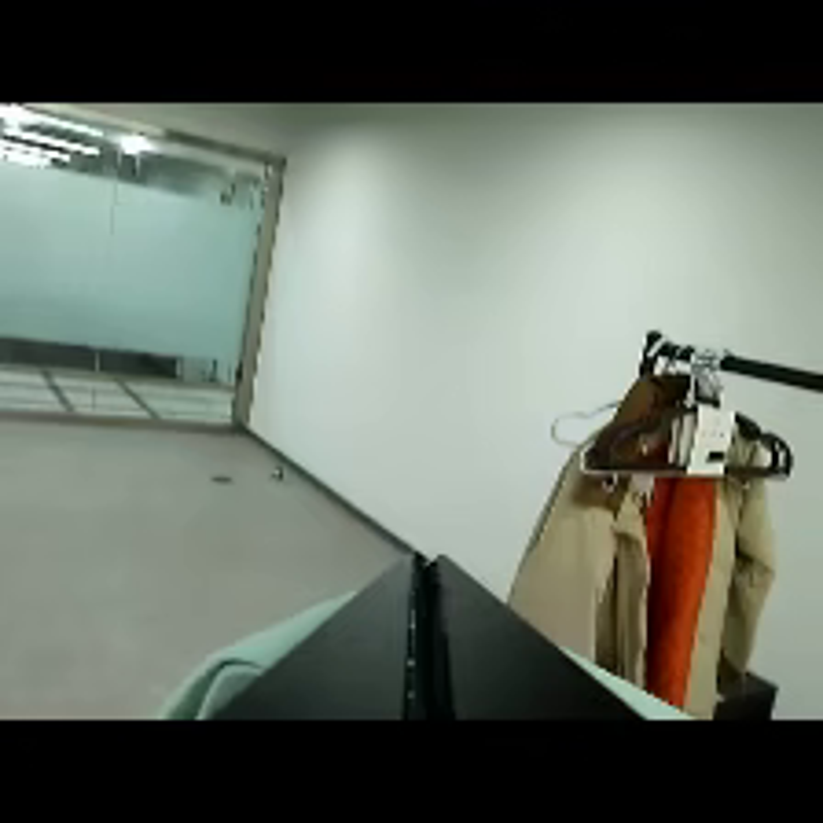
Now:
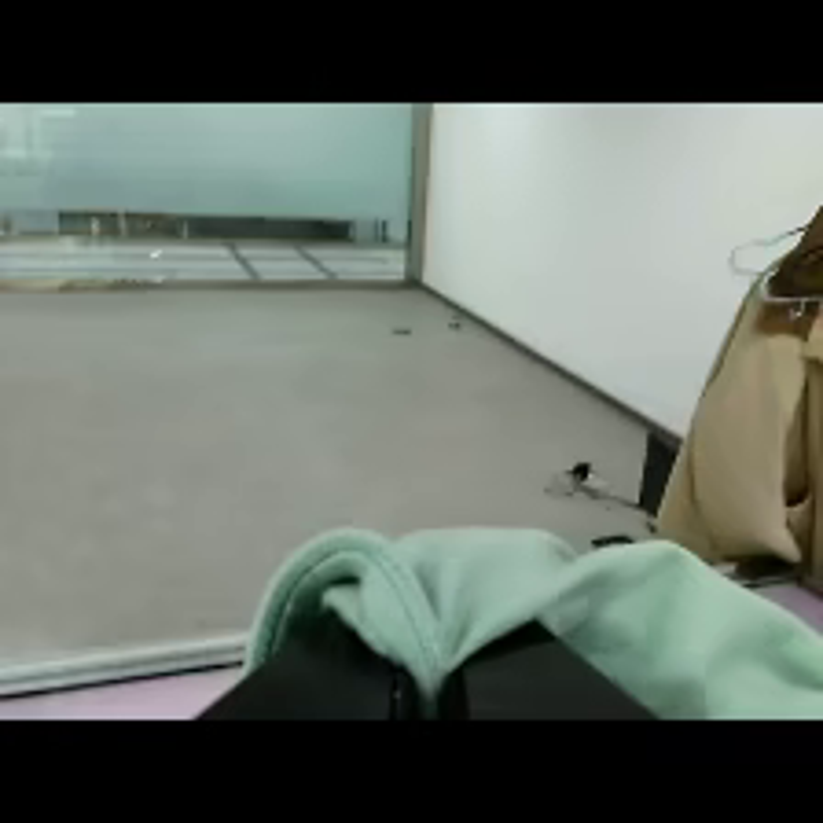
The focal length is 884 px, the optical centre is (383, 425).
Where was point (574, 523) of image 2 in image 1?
hidden
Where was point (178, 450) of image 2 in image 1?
out of view
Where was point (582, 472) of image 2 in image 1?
hidden
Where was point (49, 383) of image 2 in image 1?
out of view
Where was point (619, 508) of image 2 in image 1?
hidden
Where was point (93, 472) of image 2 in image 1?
out of view
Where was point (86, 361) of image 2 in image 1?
out of view
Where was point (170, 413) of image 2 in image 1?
out of view
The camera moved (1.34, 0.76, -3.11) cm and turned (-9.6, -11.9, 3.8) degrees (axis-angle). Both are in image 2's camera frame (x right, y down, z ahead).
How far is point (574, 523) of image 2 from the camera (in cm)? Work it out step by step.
Same point in image 1: hidden, so can't triangulate
Depth by eye ≈ 157.8 cm
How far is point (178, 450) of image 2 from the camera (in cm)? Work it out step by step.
Same point in image 1: out of view, so can't triangulate
Depth by eye ≈ 186.8 cm
